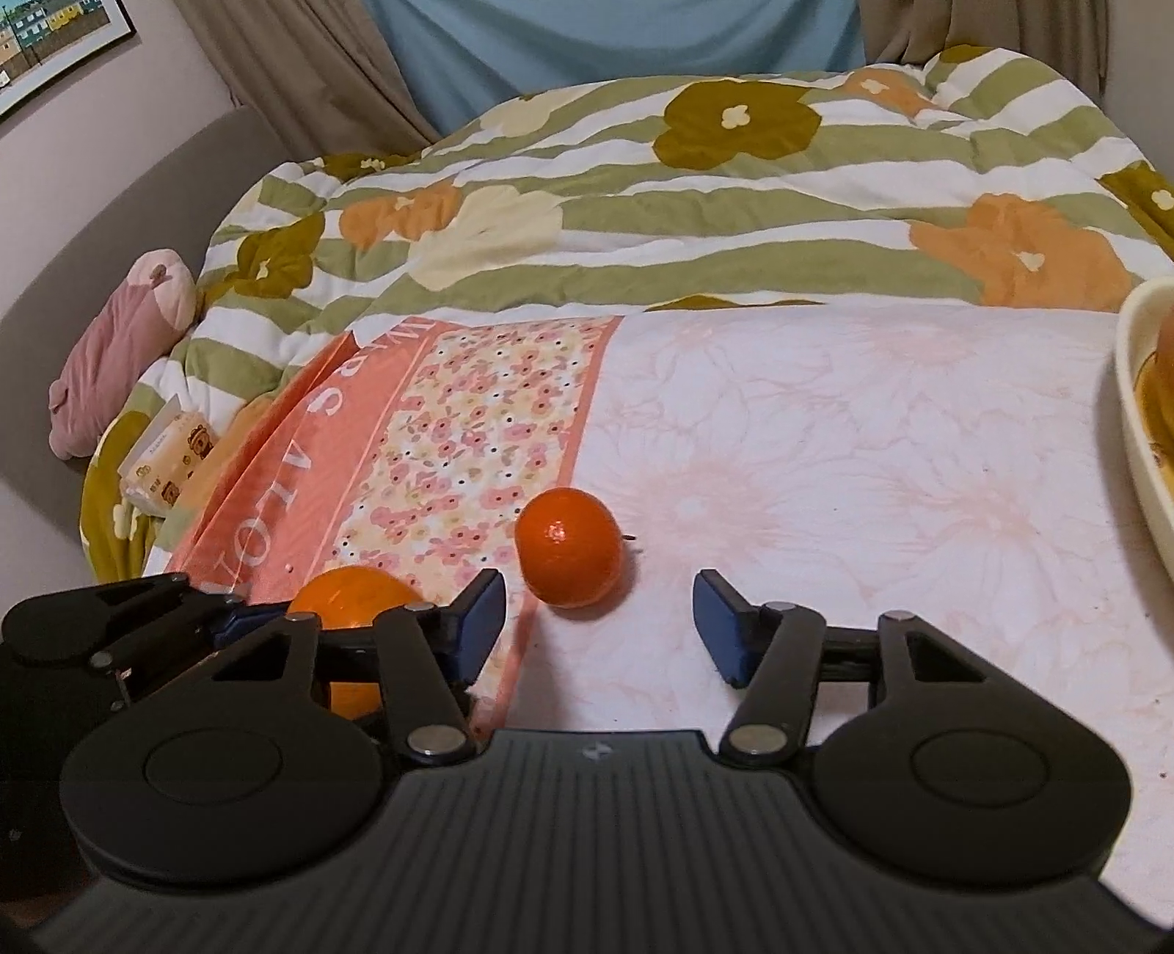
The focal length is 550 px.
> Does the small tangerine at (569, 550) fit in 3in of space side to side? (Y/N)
Y
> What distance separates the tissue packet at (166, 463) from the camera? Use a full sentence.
The z-distance from the camera to the tissue packet at (166, 463) is 55.9cm.
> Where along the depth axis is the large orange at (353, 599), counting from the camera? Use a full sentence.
From the viewpoint of this photo, the large orange at (353, 599) is 14.1cm away.
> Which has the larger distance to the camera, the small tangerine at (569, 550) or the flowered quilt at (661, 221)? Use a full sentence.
Of the small tangerine at (569, 550) and the flowered quilt at (661, 221), the one sitting further away is the flowered quilt.
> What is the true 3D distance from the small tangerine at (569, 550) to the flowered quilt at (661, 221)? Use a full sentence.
Going straight from the small tangerine at (569, 550) to the flowered quilt at (661, 221) covers 56.6cm.
